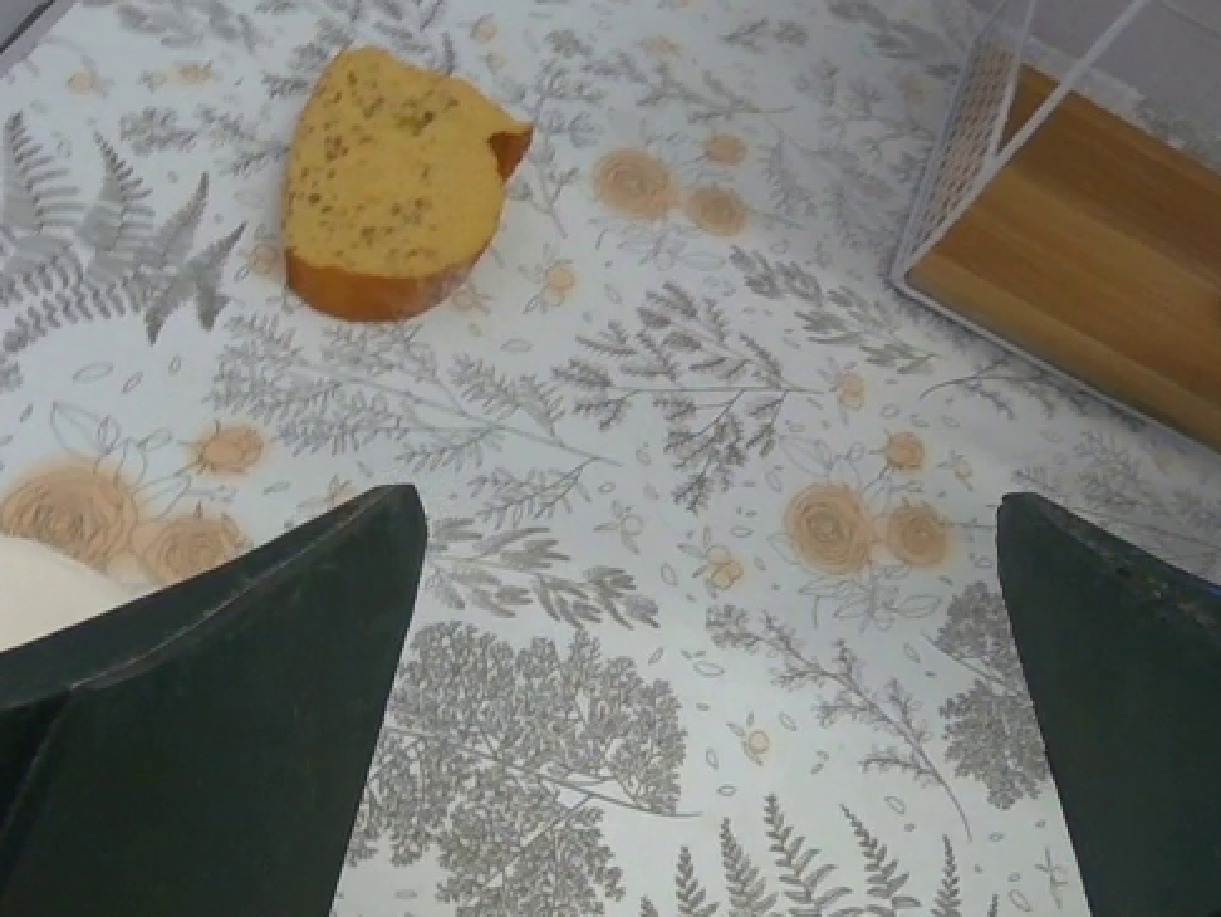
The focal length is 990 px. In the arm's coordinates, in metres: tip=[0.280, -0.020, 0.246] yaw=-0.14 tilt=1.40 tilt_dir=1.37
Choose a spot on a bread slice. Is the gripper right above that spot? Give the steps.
Bread slice: at (403, 154)
Going straight down, the gripper lands at: (489, 751)
Gap right in the picture ≈ -0.065 m
Gap up in the picture ≈ 0.221 m
Picture right, in the arm's axes = (cos(yaw), sin(yaw)) = (cos(-0.14), sin(-0.14)) = (0.990, -0.140)
Picture up, in the arm's axes = (-sin(yaw), cos(yaw)) = (0.140, 0.990)
Move = gap right × picture right + gap up × picture up = -0.065 × (0.990, -0.140) + 0.221 × (0.140, 0.990) = (-0.033, 0.228) m
Target = tip + move = (0.280, -0.020) + (-0.033, 0.228) = (0.247, 0.208) m
Length of the move = √((-0.033)² + 0.228²) = 0.230 m
Lined up (within 0.02 m)? 0.230 ≥ 0.02, so no
